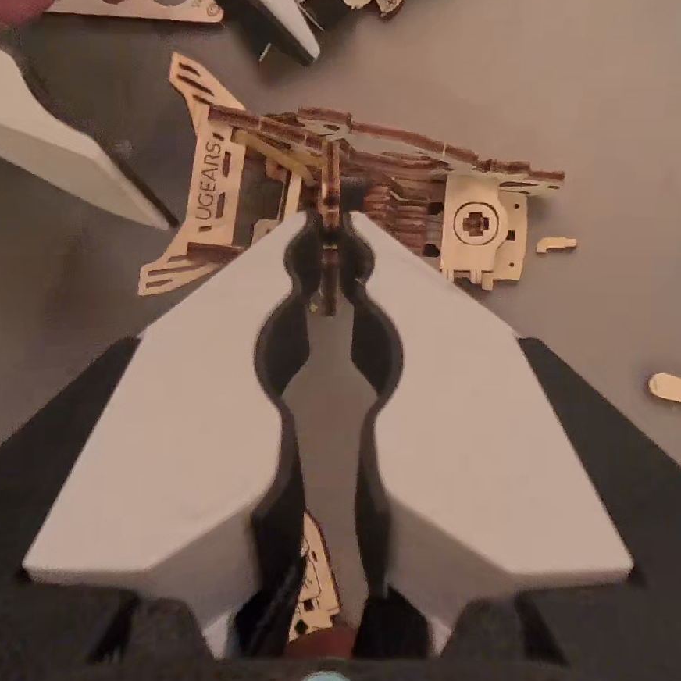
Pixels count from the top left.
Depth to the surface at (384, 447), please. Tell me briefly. About 79 millimeters from the camera.
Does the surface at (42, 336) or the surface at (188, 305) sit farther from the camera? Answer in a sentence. It would be the surface at (42, 336).
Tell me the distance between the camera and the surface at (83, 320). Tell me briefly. Around 224 millimeters.
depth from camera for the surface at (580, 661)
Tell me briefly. Estimated at 60 millimeters.
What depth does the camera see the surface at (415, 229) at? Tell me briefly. Approximately 179 millimeters.
